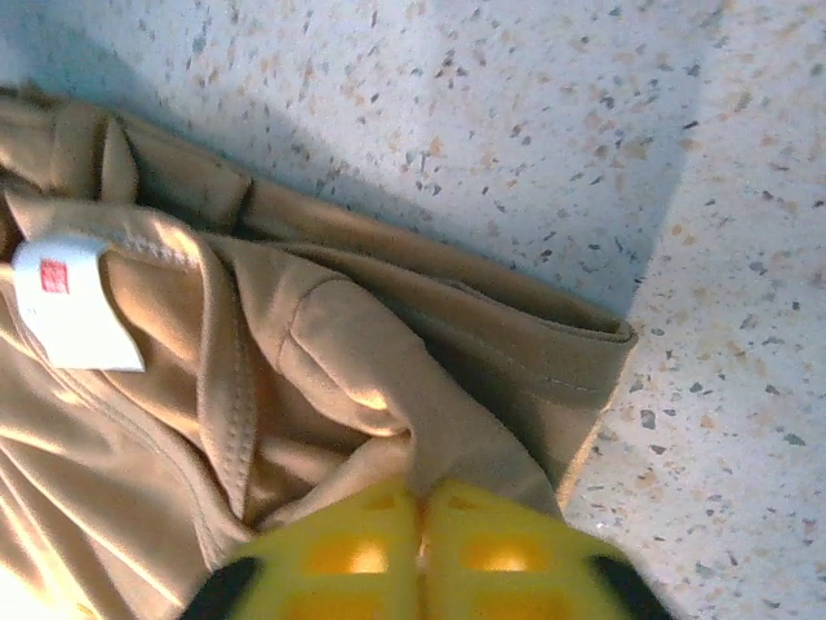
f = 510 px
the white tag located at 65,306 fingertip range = 0.09 meters.
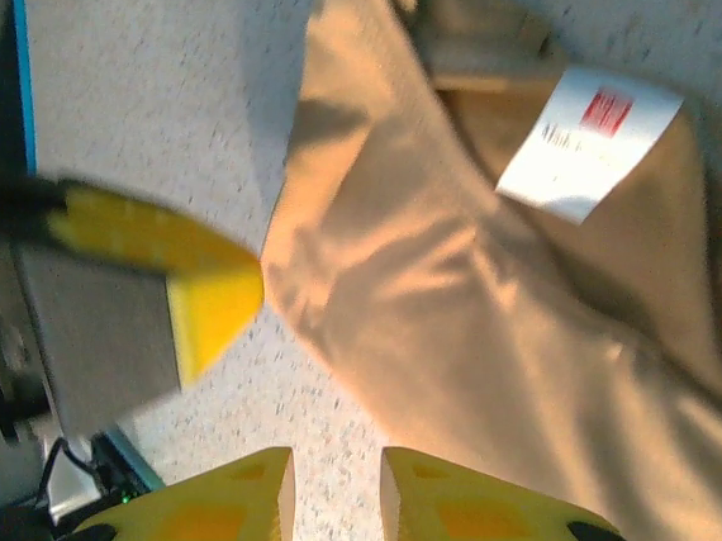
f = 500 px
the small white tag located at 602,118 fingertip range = 0.10 meters.
